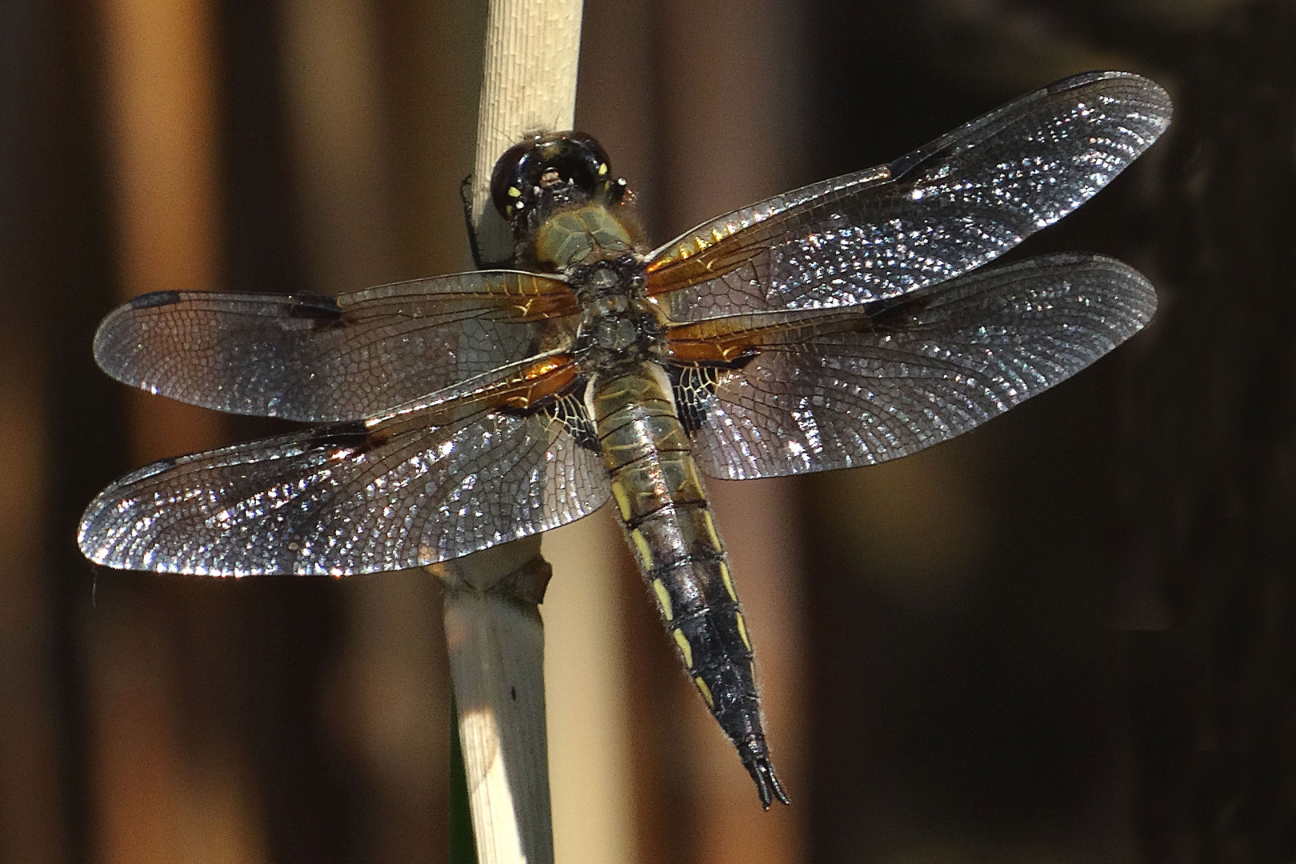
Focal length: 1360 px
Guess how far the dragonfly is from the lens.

9.1 cm

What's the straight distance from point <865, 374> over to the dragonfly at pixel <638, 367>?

1.5 cm

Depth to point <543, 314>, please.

9.2 cm

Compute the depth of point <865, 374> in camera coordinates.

9.2 cm

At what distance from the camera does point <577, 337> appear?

9.1 cm

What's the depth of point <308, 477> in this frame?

8.4 cm

